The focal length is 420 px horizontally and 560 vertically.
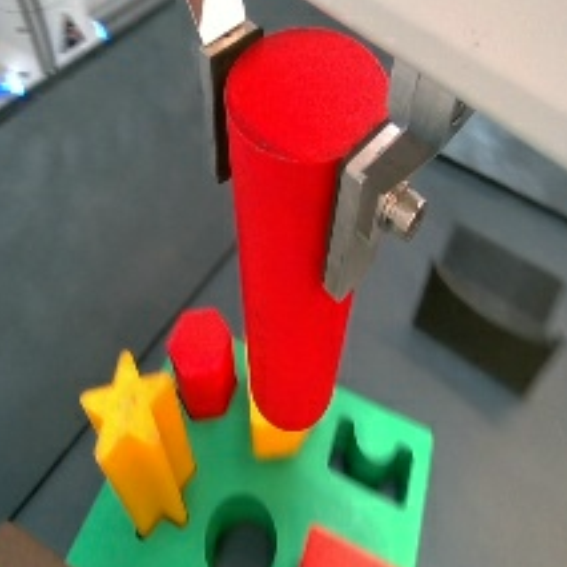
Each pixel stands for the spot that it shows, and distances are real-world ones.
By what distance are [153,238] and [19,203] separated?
127 millimetres

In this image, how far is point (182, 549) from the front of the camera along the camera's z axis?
29.2cm

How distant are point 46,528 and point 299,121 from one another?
357 mm

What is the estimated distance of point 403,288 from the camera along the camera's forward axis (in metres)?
0.485

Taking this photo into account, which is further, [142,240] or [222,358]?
[142,240]

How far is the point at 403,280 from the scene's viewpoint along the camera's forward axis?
49.2 cm

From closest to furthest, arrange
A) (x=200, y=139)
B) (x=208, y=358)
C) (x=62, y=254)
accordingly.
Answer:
(x=208, y=358) → (x=62, y=254) → (x=200, y=139)

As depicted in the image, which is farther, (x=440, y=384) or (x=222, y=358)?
(x=440, y=384)

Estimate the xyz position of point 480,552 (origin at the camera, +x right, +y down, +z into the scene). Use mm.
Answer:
(162, 166, 346)

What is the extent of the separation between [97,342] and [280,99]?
0.335 metres

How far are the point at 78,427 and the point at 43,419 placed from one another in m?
0.031

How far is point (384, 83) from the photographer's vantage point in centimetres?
13.2

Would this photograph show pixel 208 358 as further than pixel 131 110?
No

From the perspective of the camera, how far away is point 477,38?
0.209ft

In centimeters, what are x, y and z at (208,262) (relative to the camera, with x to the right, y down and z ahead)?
(-8.7, -1.8, 48.0)

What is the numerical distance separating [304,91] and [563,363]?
432 mm

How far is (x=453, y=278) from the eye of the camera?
19.16 inches

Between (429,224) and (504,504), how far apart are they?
26.3 cm

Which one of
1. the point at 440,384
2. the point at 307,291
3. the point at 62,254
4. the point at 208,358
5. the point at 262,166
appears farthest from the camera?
the point at 440,384

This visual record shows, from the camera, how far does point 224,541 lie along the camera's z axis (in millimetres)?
338

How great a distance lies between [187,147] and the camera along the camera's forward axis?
0.469 meters

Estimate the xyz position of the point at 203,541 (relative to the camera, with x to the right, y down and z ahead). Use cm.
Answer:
(-5.8, 14.1, 29.6)

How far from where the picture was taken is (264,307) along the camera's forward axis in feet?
0.528
